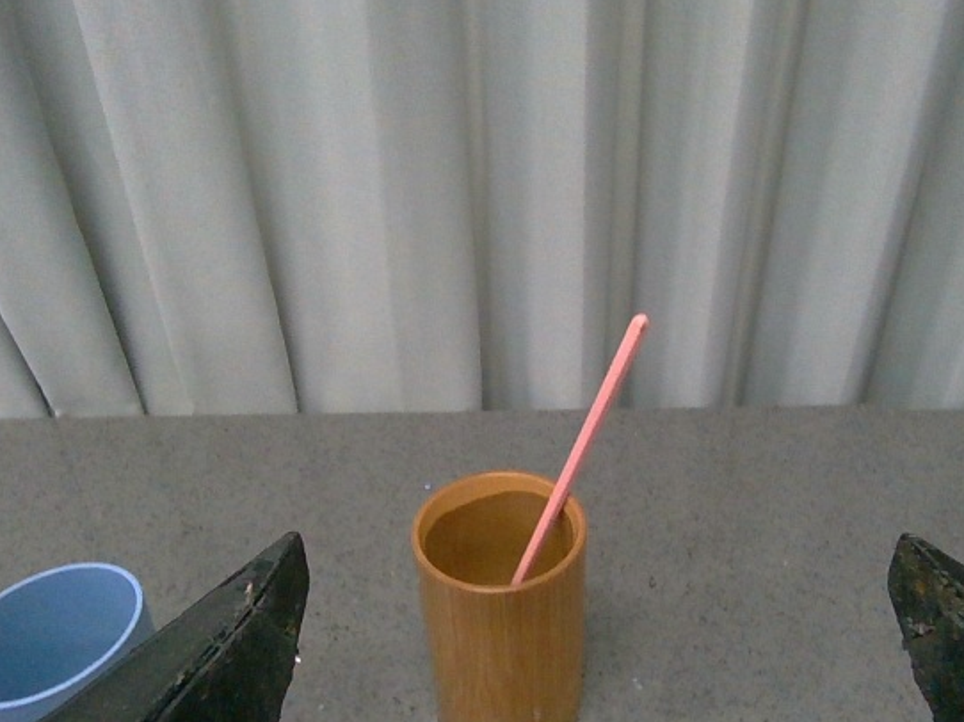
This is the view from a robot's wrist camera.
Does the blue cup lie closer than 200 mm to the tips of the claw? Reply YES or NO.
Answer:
NO
